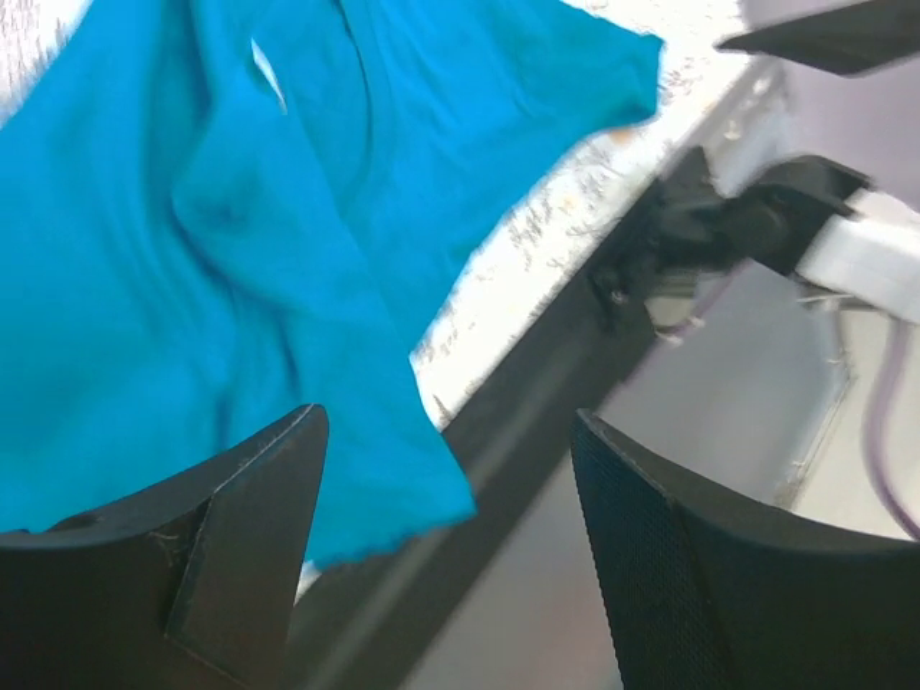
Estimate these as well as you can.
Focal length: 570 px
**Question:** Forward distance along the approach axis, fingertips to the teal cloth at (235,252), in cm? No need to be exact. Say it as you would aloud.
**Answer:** Twelve centimetres.

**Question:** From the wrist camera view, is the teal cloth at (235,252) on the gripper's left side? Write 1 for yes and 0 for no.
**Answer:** 1

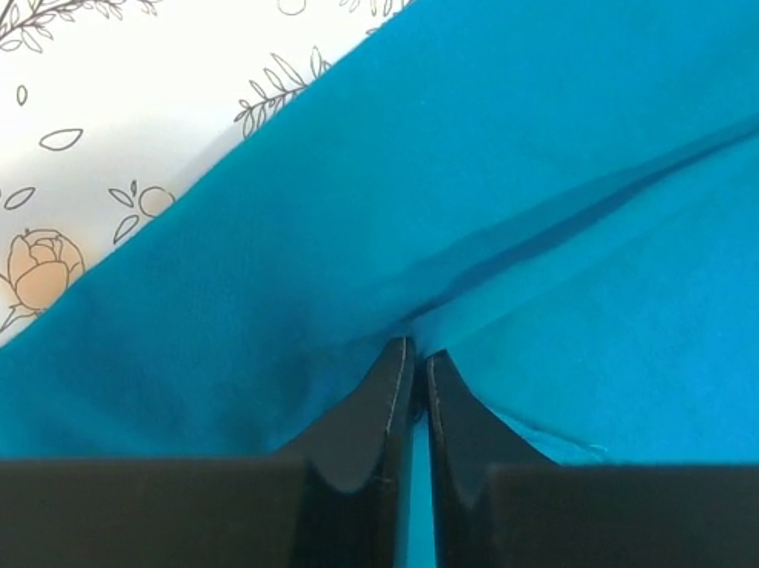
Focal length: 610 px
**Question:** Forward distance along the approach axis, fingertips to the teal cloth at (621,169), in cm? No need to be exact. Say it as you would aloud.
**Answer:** Five centimetres.

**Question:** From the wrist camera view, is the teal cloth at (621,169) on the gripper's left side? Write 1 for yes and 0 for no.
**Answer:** 0

